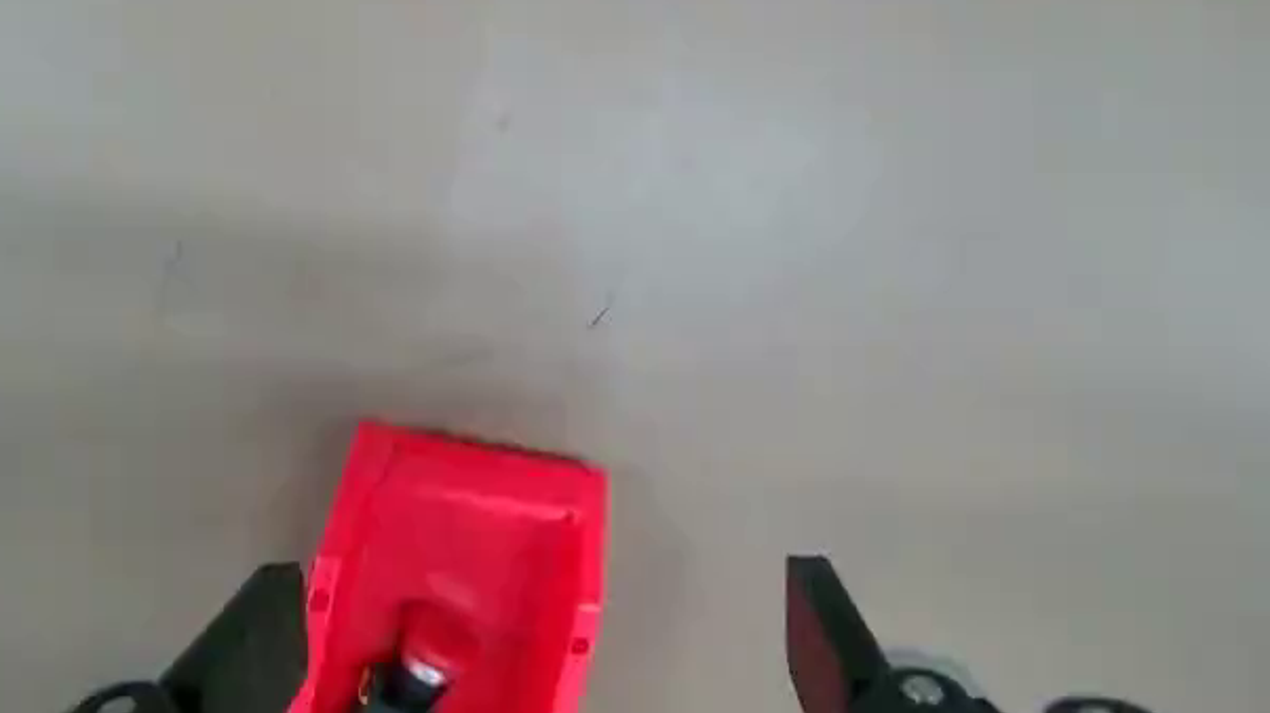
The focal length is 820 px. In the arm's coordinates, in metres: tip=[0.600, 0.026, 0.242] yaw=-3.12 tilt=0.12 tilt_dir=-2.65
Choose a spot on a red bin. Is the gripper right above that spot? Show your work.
Red bin: pixel (553, 610)
Going straight down, the gripper lands at: (527, 366)
Offset right in the image ≈ 0.010 m
Offset up in the image ≈ -0.102 m
Image right, in the arm's axes = (cos(yaw), sin(yaw)) = (cos(-3.12), sin(-3.12)) = (-1.000, -0.022)
Image up, in the arm's axes = (-sin(yaw), cos(yaw)) = (0.022, -1.000)
Move = offset right × image right + offset up × image up = 0.010 × (-1.000, -0.022) + (-0.102) × (0.022, -1.000) = (-0.012, 0.102) m
Target = tip + move = (0.600, 0.026) + (-0.012, 0.102) = (0.588, 0.128) m
Distance to move = √((-0.012)² + 0.102²) = 0.103 m
Lined up (within 0.02 m)? 0.103 ≥ 0.02, so no
